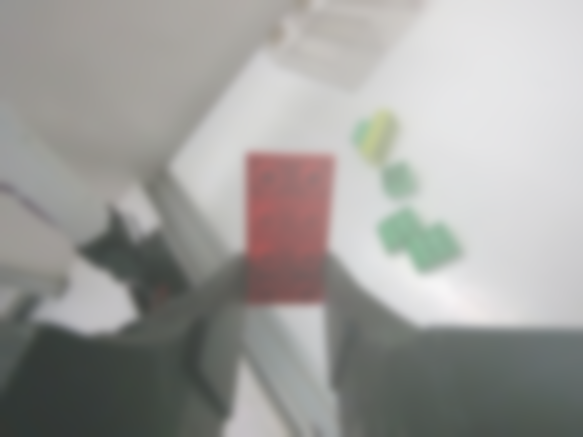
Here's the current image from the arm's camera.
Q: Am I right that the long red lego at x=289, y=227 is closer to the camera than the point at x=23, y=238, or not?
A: Yes.
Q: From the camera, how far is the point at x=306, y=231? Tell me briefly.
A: Estimated at 131 mm.
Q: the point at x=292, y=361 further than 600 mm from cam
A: No.
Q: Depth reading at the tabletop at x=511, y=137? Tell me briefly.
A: That's 364 mm.
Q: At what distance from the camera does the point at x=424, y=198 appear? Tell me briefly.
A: It's 391 mm away.
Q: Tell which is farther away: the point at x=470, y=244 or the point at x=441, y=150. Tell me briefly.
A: The point at x=441, y=150, I'd say.
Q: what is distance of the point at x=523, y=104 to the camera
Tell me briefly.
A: Close to 371 mm.
